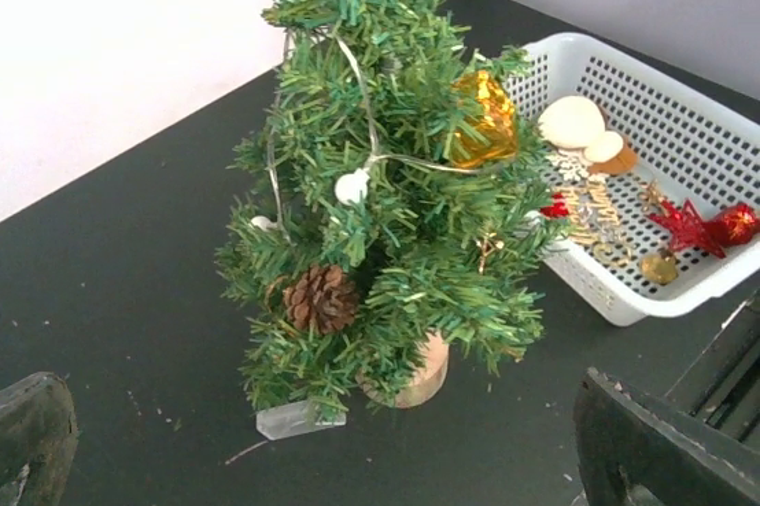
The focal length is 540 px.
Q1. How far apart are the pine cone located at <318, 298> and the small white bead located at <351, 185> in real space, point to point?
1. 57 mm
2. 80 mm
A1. 2

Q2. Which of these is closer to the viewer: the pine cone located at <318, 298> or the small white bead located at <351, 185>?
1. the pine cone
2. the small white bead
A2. 2

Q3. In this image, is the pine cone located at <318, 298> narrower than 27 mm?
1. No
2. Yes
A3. 1

